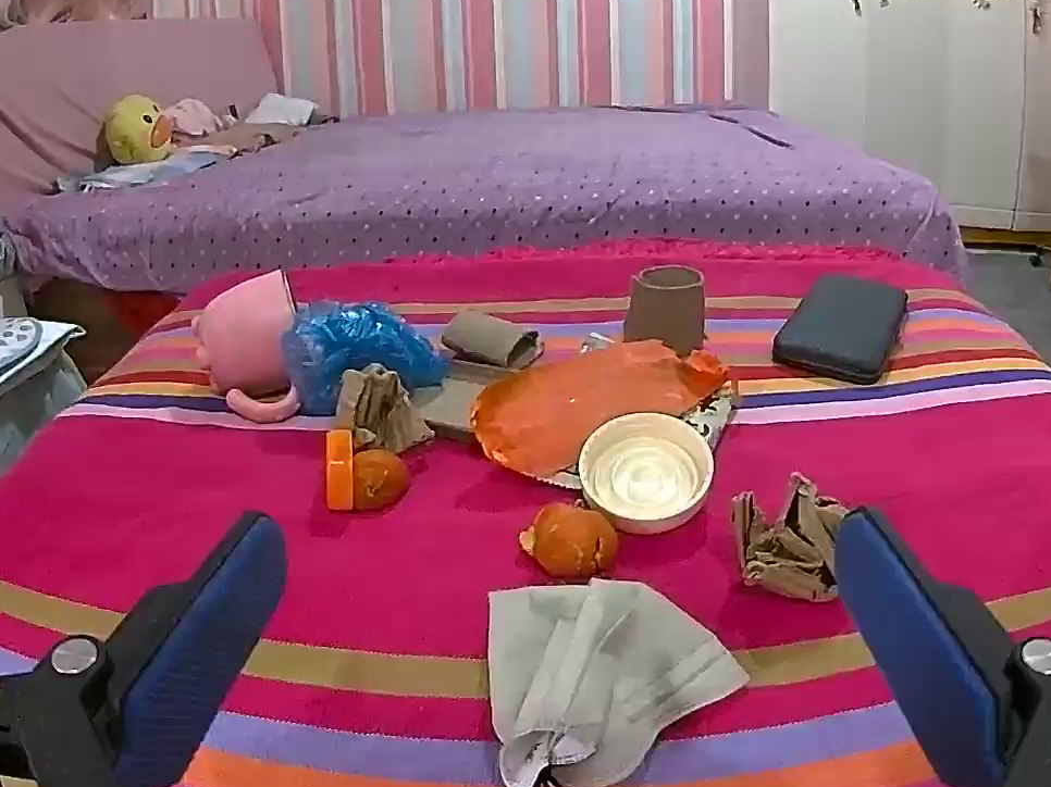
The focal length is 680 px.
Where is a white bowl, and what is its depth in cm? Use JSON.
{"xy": [645, 471], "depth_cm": 30.4}
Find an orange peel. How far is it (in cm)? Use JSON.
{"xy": [575, 536], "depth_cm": 26.1}
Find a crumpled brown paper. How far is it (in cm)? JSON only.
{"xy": [787, 536], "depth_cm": 23.8}
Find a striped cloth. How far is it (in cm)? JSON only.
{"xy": [937, 462], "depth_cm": 32.0}
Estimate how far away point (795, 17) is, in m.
2.206
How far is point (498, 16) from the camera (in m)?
2.815
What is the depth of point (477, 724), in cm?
20.0
